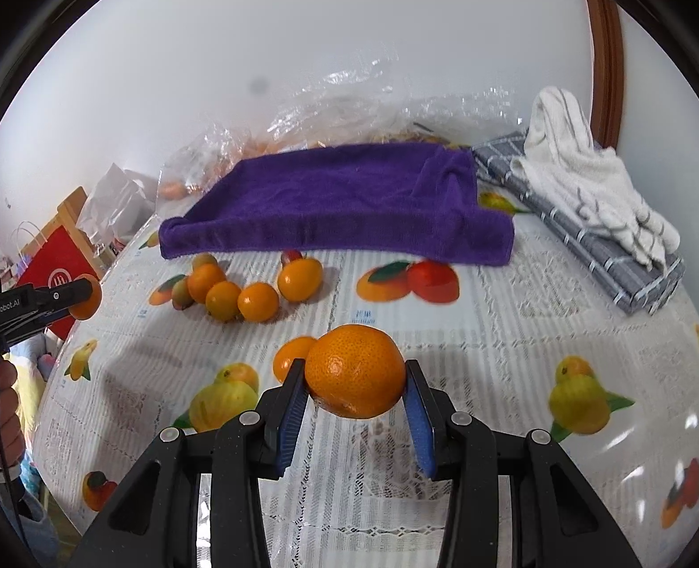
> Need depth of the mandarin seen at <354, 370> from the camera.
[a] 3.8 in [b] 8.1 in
[a] 3.8 in
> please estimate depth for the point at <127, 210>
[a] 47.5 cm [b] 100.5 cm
[a] 47.5 cm
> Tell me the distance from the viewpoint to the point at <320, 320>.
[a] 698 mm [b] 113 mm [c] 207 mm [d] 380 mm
[c] 207 mm
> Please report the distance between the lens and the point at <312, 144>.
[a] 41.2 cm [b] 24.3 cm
[a] 41.2 cm
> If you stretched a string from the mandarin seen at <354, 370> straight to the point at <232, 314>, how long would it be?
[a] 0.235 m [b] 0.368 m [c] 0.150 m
[c] 0.150 m
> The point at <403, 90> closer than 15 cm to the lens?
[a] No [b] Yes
[a] No
